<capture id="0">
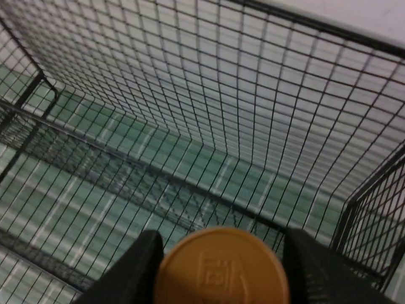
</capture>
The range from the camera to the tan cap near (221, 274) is 87mm.
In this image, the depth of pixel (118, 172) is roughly 433mm.
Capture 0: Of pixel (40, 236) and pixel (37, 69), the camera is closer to pixel (40, 236).
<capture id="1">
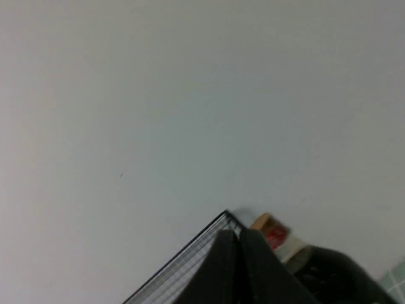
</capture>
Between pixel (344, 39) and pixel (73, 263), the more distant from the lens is pixel (73, 263).
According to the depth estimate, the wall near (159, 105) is 570mm from the camera.
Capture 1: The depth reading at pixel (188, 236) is 607mm.
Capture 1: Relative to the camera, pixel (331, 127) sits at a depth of 527mm.
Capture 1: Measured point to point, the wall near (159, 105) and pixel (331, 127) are 250mm apart.
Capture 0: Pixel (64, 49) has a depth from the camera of 392mm.
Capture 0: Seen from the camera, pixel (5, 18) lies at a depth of 409mm.
